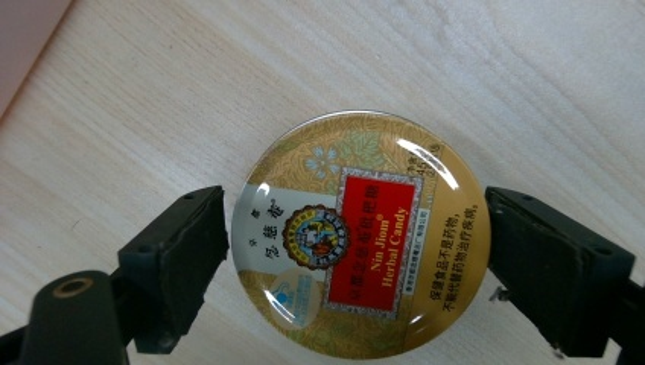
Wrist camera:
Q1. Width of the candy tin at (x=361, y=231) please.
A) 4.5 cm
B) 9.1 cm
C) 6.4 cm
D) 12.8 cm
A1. C

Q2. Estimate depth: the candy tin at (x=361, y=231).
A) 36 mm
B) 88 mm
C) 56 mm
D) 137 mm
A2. B

